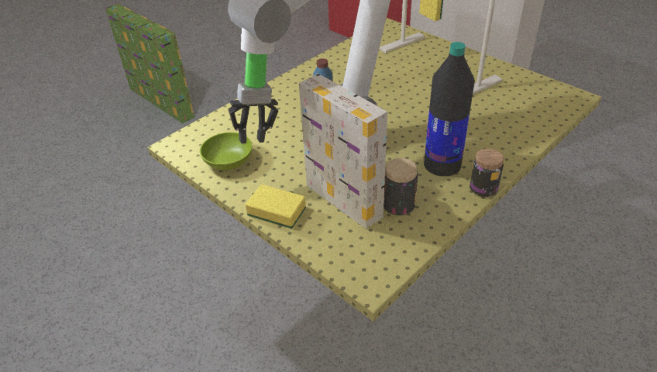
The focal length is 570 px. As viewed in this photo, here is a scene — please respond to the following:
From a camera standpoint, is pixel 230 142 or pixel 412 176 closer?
pixel 412 176

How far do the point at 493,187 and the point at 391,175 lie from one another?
246mm

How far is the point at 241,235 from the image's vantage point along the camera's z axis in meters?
2.391

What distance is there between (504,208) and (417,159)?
123.3cm

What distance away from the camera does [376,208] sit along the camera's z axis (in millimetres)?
1189

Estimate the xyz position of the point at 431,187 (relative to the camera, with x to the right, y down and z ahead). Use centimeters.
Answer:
(23.3, 0.4, 129.0)

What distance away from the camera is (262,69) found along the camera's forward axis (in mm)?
1125

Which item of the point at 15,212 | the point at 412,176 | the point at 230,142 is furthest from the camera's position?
the point at 15,212

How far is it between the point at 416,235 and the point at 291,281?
110.3 cm

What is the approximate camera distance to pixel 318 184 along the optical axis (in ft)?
4.141

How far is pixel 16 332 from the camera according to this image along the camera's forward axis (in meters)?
2.070

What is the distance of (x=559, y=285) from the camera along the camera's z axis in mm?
2144

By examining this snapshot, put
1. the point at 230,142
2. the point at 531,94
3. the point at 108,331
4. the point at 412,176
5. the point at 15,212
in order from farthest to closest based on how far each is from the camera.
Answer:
the point at 15,212
the point at 108,331
the point at 531,94
the point at 230,142
the point at 412,176

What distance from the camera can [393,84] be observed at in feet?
5.315

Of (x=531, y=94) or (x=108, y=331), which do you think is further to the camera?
(x=108, y=331)

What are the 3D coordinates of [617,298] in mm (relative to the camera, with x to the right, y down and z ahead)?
(1063, 415, 2090)

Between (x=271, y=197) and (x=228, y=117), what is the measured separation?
1.274ft

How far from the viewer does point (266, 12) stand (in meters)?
1.040

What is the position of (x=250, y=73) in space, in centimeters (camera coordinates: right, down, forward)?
(-15.4, -22.3, 112.5)

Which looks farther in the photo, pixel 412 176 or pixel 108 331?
pixel 108 331

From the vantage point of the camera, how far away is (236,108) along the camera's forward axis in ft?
3.789

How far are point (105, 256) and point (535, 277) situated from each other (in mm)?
1717

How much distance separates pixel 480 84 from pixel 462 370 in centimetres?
95.2
